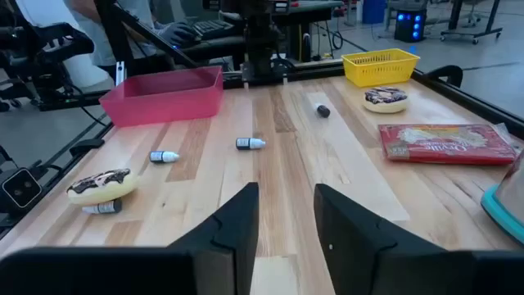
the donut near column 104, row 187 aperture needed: 3.8 centimetres.
